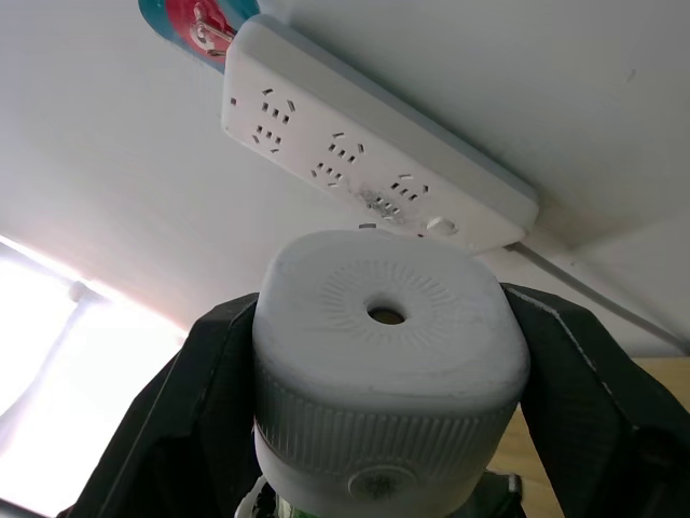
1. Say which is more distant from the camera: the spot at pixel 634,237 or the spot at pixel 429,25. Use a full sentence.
Checking the spot at pixel 634,237 against the spot at pixel 429,25, the farther from the camera turns out to be the spot at pixel 634,237.
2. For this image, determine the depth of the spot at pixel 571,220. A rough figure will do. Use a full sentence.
The depth of the spot at pixel 571,220 is 245 mm.
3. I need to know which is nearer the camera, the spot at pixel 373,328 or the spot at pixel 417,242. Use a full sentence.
Comparing the spot at pixel 373,328 and the spot at pixel 417,242, the smaller distance from the camera belongs to the spot at pixel 373,328.
